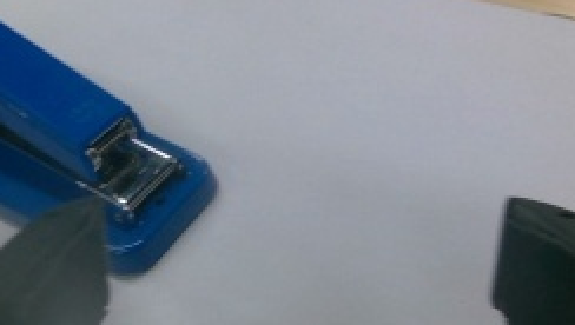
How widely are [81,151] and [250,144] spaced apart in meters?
0.07

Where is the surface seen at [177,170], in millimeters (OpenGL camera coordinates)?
(-36, -3, -166)

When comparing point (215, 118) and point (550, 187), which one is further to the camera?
point (215, 118)

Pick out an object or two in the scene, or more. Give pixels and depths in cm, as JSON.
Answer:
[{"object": "stapler", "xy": [27, 123], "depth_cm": 15.0}]

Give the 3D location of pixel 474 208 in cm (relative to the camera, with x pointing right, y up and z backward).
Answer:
(6.0, -1.5, -16.9)

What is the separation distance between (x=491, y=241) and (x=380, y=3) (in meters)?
0.15

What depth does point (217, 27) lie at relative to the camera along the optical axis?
0.26m

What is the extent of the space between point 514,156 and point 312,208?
0.07 meters

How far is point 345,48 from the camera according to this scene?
24.0cm

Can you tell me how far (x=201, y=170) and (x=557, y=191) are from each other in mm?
117

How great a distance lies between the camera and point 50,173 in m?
0.16

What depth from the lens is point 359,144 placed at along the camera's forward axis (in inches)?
7.60

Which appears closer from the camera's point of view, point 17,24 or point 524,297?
point 524,297

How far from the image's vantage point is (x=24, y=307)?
0.06 m

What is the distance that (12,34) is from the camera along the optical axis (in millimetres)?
163

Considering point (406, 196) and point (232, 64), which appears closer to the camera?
point (406, 196)

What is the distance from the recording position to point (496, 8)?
26.0cm

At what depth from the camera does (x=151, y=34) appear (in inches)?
10.13
